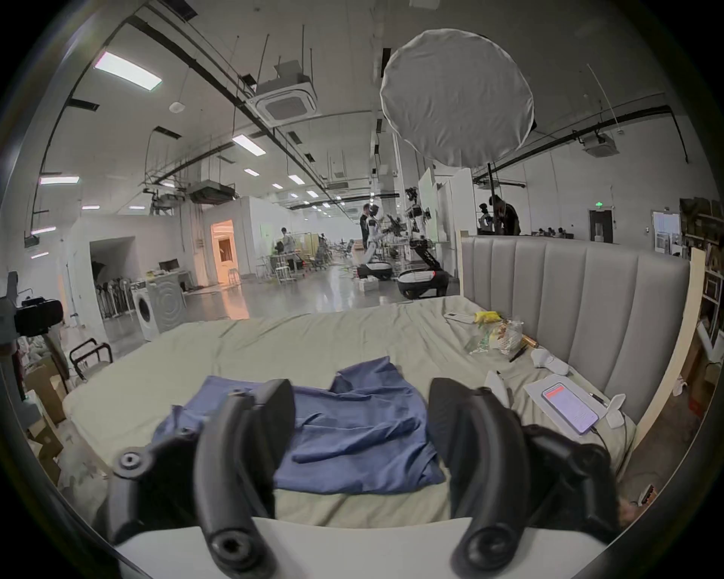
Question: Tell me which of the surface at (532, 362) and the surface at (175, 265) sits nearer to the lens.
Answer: The surface at (532, 362)

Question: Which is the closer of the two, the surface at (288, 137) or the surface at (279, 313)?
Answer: The surface at (279, 313)

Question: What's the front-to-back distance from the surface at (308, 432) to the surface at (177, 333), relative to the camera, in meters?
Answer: 0.64 metres

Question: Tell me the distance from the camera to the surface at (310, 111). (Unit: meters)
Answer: 2.76 metres

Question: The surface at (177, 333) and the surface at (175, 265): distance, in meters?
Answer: 7.07 metres

